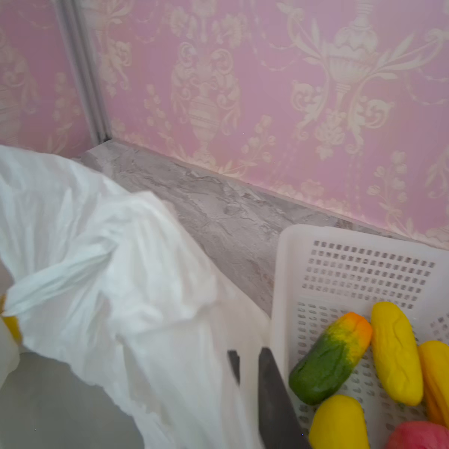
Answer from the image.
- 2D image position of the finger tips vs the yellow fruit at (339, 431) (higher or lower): higher
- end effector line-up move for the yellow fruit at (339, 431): right 3.3 in / down 6.7 in
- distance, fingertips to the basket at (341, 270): 11.7 in
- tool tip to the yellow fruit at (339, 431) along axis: 2.3 in
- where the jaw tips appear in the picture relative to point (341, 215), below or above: below
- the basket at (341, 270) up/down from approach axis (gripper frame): down 5.3 in
